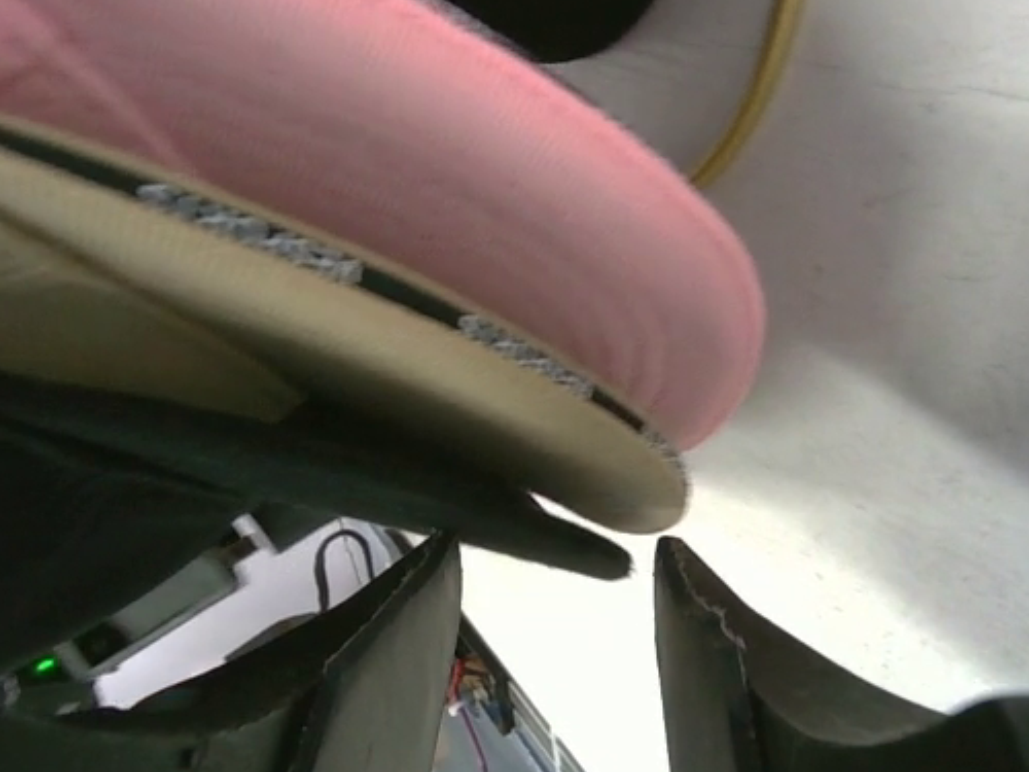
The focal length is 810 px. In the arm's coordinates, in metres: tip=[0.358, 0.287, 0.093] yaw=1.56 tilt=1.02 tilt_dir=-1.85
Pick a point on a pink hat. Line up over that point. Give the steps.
Pink hat: pixel (297, 83)
Going straight down, the gripper lands at: (570, 548)
Offset right in the image ≈ -0.004 m
Offset up in the image ≈ 0.084 m
Image right, in the arm's axes = (cos(yaw), sin(yaw)) = (cos(1.56), sin(1.56)) = (0.011, 1.000)
Image up, in the arm's axes = (-sin(yaw), cos(yaw)) = (-1.000, 0.011)
Move = offset right × image right + offset up × image up = -0.004 × (0.011, 1.000) + 0.084 × (-1.000, 0.011) = (-0.084, -0.003) m
Goal = tip + move = (0.358, 0.287) + (-0.084, -0.003) = (0.274, 0.284) m
Length of the move = √((-0.084)² + (-0.003)²) = 0.084 m
Lined up before the move (within 0.02 m)? 0.084 ≥ 0.02, so no
